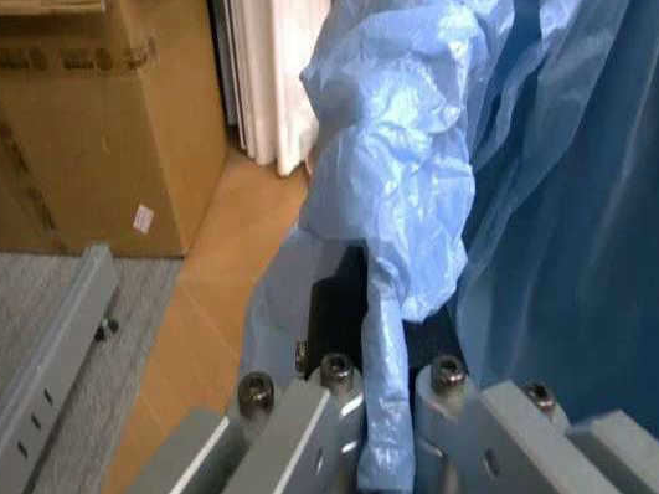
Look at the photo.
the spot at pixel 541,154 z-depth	18.2 cm
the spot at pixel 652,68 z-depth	16.3 cm
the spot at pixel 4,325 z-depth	75.8 cm
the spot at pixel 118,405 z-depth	64.4 cm
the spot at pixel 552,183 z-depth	19.6 cm
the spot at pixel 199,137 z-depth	89.5 cm
